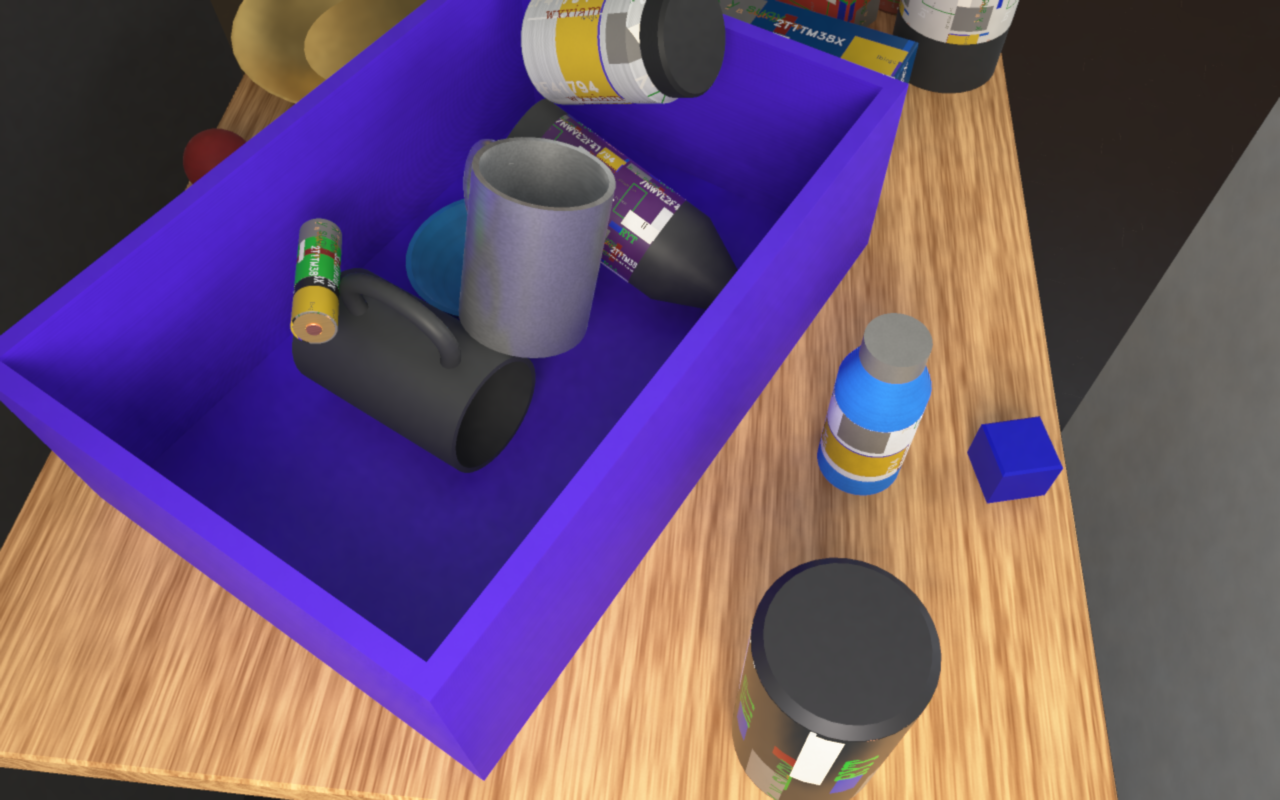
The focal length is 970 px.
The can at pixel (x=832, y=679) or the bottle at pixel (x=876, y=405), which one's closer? The can
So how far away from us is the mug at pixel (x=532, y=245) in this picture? 437 millimeters
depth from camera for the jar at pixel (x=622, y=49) 479 millimeters
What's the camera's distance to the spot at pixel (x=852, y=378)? 444 millimeters
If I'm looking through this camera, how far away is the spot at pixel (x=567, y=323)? 476 millimeters
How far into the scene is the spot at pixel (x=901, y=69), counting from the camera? 620 millimeters
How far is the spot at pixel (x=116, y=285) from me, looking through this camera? 447 millimeters
